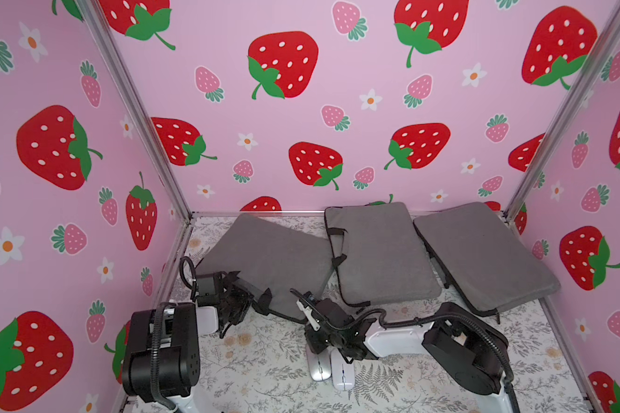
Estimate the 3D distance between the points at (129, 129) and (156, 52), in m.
0.22
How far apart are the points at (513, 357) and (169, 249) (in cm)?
112.0
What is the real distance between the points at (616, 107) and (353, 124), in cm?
64.3
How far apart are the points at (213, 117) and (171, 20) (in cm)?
24.1
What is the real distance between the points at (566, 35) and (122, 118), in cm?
114.5
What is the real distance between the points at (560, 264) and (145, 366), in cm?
108.4
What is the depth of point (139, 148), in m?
1.00
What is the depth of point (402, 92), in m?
0.94
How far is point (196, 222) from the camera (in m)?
1.23
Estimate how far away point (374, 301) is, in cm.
98.5
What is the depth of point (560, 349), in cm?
92.5
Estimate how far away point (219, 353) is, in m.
0.91
